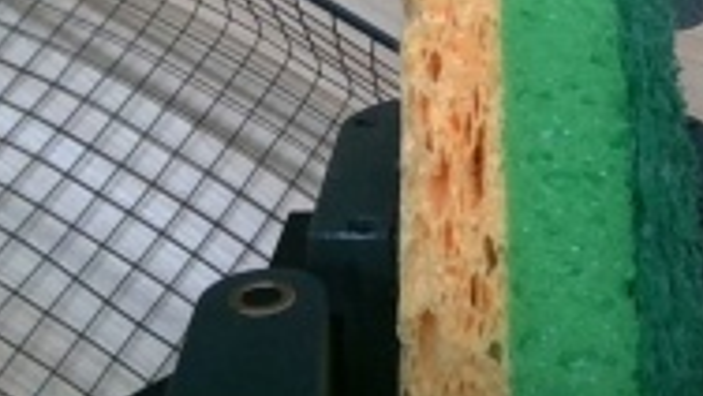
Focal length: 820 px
1. Tell me how far it is between the sponge @ (551, 229) and the basket floor @ (87, 173).
[A] 0.122 metres
[B] 0.475 metres
[C] 0.240 metres
[D] 0.938 metres
C
2. How far is the sponge @ (551, 229) from where the picture was taken?
[A] 0.029 metres
[B] 0.045 metres
[C] 0.019 metres
[D] 0.069 metres
D
3. The basket floor @ (87, 173) and the surface at (659, 121): which one is nearer to the camera?
[A] the basket floor @ (87, 173)
[B] the surface at (659, 121)
B
